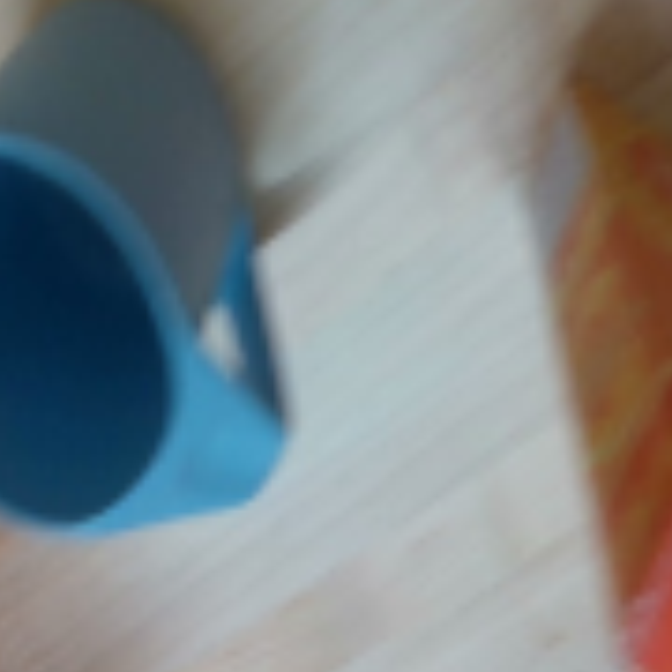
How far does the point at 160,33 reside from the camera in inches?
11.71

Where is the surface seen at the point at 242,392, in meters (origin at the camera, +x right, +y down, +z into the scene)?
(-0.026, 0.012, 0.257)

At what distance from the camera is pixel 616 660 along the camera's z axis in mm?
384

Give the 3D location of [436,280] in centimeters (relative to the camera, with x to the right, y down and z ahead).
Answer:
(3.6, -1.5, 33.1)

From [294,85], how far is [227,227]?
0.149 ft

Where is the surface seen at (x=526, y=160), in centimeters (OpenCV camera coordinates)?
(6.4, -4.4, 31.2)

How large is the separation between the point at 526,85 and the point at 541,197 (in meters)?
0.029

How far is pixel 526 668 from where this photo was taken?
39.0 cm

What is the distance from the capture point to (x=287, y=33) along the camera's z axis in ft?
1.001

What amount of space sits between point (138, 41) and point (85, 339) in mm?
77

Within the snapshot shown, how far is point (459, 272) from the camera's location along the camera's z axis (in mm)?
329

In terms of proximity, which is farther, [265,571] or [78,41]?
[265,571]

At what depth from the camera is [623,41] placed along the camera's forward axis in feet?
0.969

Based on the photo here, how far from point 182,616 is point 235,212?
0.156m

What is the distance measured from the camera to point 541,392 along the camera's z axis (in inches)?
13.49

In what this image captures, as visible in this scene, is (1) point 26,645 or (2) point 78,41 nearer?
(2) point 78,41

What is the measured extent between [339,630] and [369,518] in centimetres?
4.6

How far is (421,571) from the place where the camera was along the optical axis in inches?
14.85

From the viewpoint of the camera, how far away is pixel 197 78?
300mm

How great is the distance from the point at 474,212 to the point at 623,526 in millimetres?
149
